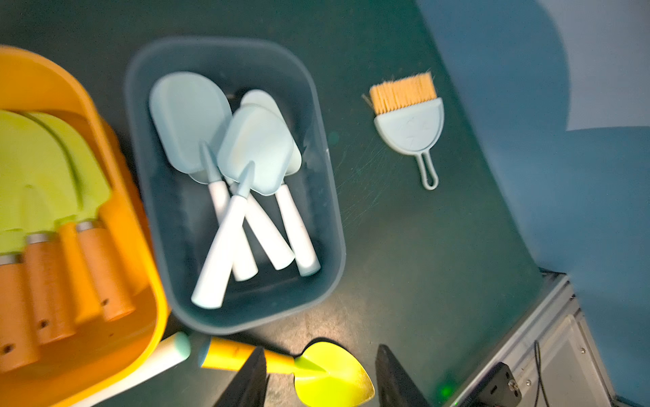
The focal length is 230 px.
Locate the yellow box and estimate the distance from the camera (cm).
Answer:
(156, 289), 17.5 cm

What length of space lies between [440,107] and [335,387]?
393mm

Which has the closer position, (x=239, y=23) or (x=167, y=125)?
(x=167, y=125)

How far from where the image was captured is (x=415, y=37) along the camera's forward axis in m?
0.34

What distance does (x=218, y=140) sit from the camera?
0.23m

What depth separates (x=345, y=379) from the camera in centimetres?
28.7

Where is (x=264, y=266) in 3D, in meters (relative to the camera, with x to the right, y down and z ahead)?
(-0.065, 0.055, 0.260)

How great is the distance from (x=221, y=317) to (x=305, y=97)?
0.22m

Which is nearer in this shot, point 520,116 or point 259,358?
point 259,358

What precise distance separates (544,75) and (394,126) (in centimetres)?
20.3

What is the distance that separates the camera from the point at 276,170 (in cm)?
23.6

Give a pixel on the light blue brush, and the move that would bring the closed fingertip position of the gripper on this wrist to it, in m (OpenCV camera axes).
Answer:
[409, 130], offset (0.127, -0.164, 0.231)

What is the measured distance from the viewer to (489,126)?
14.63 inches

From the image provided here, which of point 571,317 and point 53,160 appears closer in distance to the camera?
point 53,160

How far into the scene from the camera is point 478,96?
36.3 cm

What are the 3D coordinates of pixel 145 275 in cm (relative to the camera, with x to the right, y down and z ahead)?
(-17.1, 5.5, 22.1)

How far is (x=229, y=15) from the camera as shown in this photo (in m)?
0.27

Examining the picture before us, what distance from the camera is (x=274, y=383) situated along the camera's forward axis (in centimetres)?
26.4

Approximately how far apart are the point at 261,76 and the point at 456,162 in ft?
1.00
